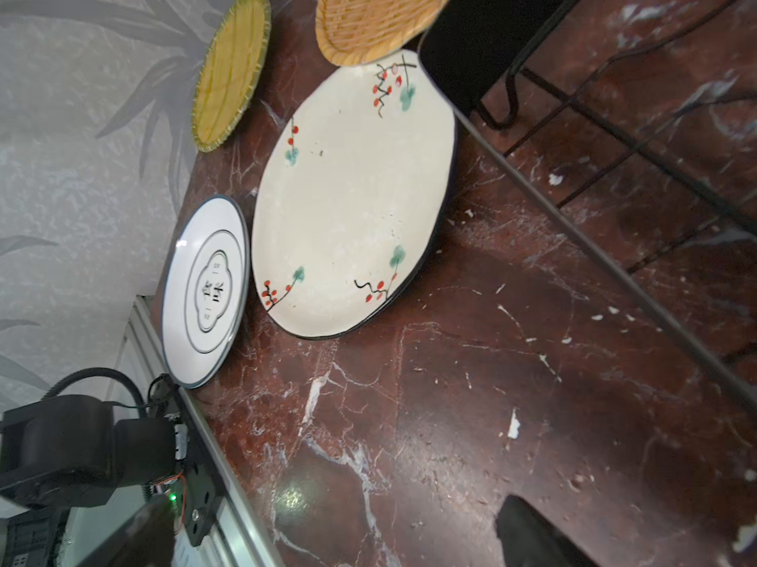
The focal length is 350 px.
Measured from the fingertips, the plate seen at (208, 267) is 36.8 cm away.
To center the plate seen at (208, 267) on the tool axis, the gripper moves 14.2 cm left and 5.6 cm down.
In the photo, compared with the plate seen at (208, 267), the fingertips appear lower.
